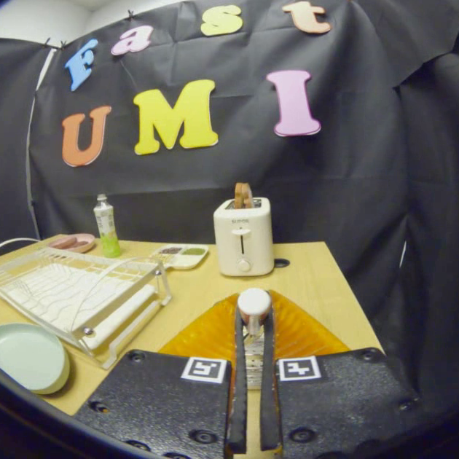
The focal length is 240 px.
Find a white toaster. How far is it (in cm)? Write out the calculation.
Position in the image: (240, 224)
Edges: (216, 239), (272, 235)
Size in pixels = √((272 − 216)² + (239 − 235)²) = 56 px
Physical size ≈ 11.1 cm
Depth = focal length × physical size / size in pixels = 240 × 11.1 / 56 = 47.6 cm
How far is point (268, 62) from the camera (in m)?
0.70
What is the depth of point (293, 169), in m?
0.76
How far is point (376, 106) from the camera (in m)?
0.70
